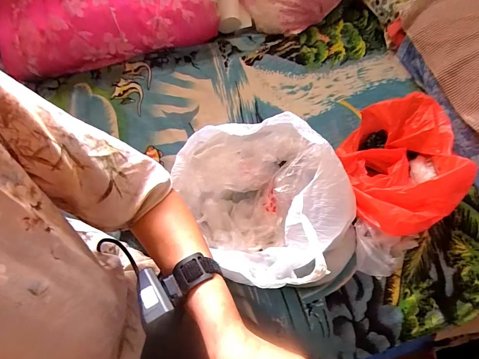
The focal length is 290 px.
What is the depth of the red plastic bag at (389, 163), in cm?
62.3
